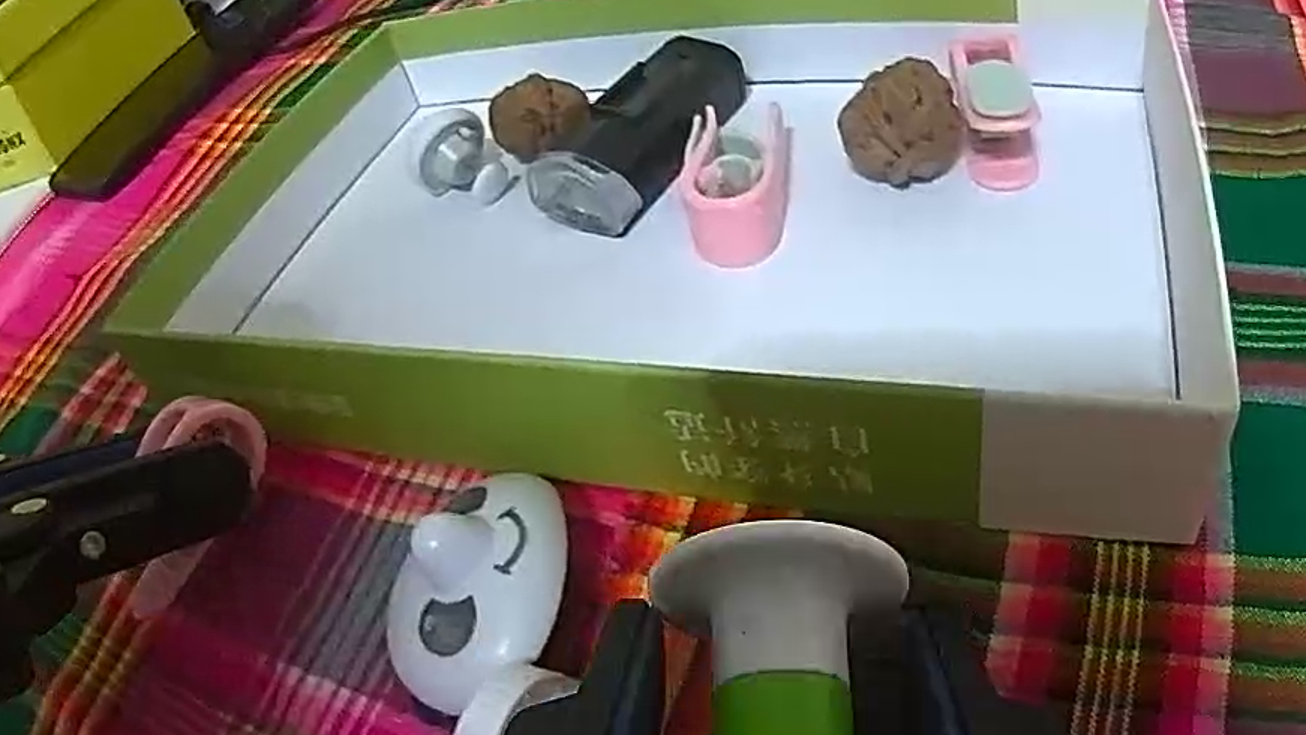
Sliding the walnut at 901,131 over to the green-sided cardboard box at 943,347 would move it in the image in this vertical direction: down.
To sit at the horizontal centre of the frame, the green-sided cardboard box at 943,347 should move left.
